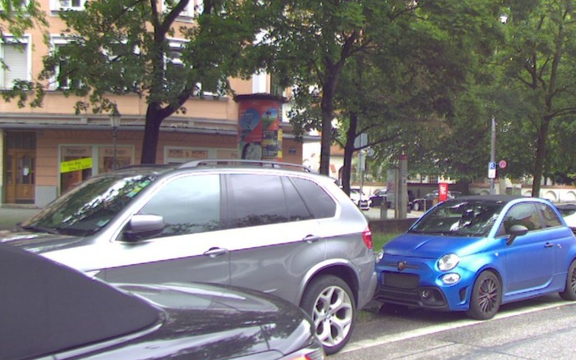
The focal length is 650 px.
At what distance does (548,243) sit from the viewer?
8724mm

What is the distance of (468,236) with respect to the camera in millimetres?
8053

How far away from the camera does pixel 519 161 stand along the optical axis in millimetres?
45285

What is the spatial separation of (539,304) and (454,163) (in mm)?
40268

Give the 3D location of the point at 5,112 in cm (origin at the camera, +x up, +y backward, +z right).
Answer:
(293, -2981, -1267)

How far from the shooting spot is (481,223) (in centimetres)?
846

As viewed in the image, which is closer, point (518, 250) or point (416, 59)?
point (518, 250)

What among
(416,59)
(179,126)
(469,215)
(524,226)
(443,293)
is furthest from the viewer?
(179,126)

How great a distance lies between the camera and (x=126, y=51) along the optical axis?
2021cm

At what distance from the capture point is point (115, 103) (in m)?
24.7

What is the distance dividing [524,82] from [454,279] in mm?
17503

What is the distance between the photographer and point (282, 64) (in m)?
17.7

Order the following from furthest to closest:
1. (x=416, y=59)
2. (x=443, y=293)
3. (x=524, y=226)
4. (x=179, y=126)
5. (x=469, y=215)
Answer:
(x=179, y=126) > (x=416, y=59) > (x=469, y=215) > (x=524, y=226) > (x=443, y=293)

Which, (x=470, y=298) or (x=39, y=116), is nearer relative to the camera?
(x=470, y=298)

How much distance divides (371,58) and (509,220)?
513 cm

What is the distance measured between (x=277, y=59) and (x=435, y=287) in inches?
444

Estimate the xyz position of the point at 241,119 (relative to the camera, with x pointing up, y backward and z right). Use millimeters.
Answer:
(1744, -19729, -1363)

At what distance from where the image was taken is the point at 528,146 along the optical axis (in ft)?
148

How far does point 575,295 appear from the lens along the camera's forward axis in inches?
363

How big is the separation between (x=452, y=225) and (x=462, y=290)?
1272mm

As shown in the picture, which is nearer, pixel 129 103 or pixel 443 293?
pixel 443 293

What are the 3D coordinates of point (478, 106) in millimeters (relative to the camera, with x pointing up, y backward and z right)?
(2016, -18692, 5467)

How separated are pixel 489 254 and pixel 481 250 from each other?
12 cm
